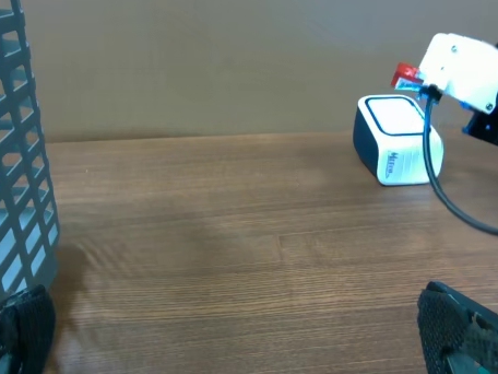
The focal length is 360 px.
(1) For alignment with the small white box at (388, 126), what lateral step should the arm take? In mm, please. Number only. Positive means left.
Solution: -198
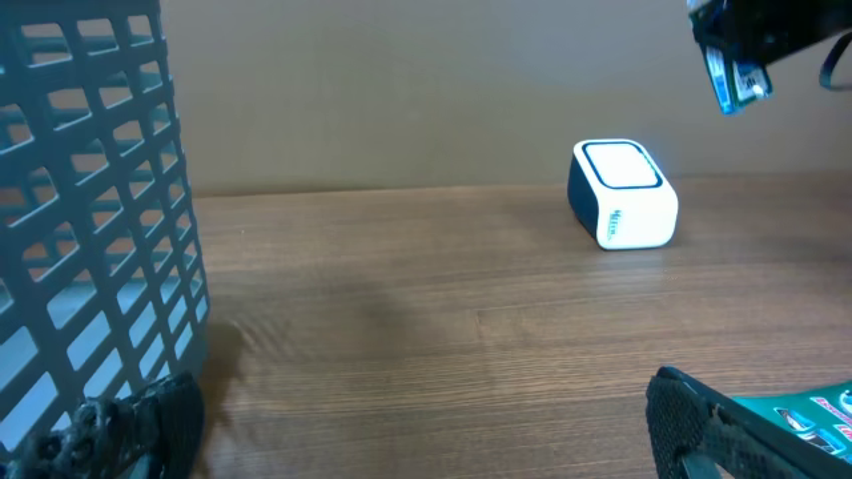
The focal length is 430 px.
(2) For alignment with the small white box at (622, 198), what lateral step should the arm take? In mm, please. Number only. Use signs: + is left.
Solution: -201
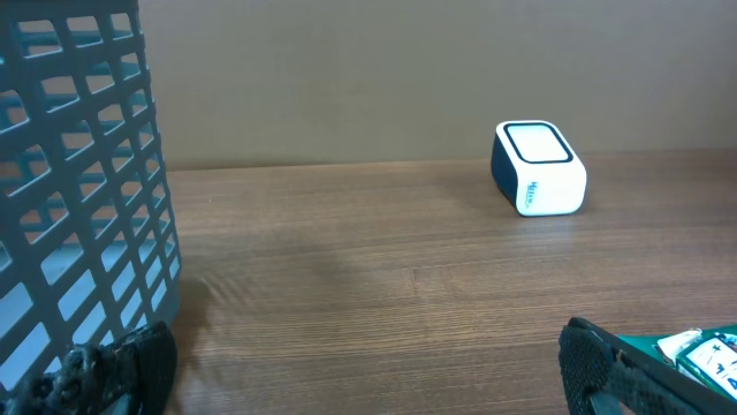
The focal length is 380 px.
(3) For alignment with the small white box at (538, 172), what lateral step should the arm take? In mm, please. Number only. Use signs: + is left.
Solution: -201
